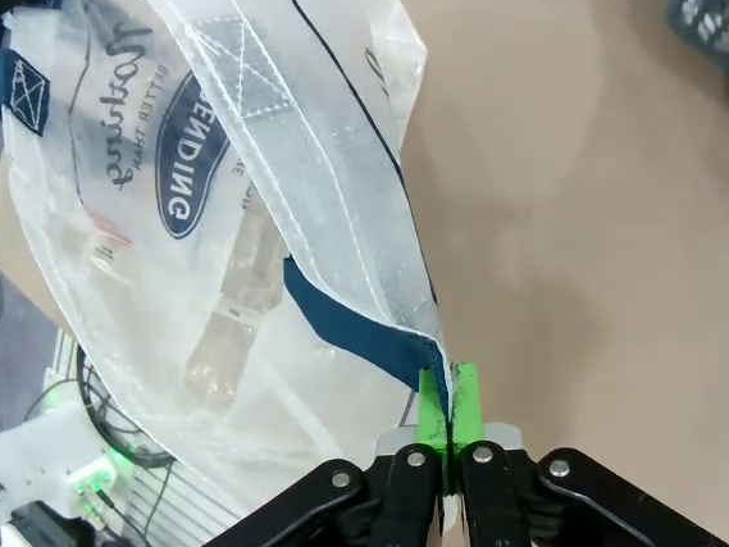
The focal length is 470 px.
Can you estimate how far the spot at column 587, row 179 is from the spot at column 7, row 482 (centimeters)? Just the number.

75.9

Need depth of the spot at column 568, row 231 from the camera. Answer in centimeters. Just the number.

32.7

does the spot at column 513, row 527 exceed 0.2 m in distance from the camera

No.

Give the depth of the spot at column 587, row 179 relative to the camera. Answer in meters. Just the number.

0.325

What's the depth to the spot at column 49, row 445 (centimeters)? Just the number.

55.4

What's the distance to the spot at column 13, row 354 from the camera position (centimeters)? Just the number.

202.8

